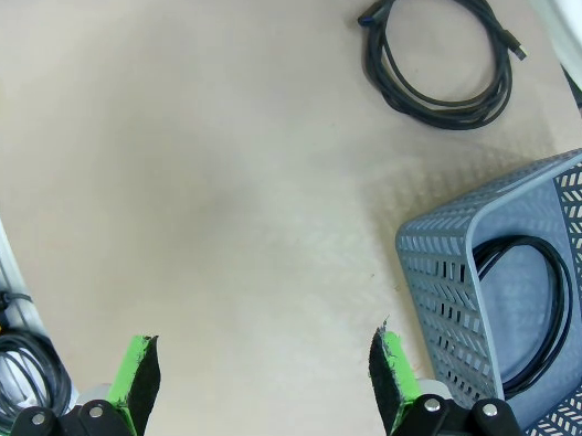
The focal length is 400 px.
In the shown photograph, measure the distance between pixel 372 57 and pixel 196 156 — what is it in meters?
0.171

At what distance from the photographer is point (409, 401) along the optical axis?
3.66 inches

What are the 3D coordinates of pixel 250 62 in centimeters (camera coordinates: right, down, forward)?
(-3.3, -13.0, 31.6)

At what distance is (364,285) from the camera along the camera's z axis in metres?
0.330

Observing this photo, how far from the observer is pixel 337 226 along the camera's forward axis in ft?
1.071

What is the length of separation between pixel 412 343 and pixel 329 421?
0.335ft

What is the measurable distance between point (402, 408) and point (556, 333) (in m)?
0.371

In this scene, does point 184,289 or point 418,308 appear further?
point 418,308

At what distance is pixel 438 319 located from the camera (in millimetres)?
285

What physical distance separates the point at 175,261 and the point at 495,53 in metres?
0.370

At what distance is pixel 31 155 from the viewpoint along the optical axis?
11.30 inches

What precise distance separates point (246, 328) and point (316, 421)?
10.9cm

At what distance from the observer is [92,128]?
296 millimetres

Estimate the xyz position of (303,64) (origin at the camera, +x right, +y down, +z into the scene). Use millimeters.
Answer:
(11, -130, 322)

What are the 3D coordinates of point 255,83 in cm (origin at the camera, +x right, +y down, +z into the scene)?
(-2.8, -11.1, 31.6)

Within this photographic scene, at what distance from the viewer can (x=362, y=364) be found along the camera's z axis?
33.1cm

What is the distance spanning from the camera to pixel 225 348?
0.313m

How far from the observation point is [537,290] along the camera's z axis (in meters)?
0.357

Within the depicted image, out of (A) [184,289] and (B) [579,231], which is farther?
(B) [579,231]

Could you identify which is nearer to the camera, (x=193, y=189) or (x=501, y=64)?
(x=193, y=189)

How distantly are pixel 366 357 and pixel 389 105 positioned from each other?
22.0cm
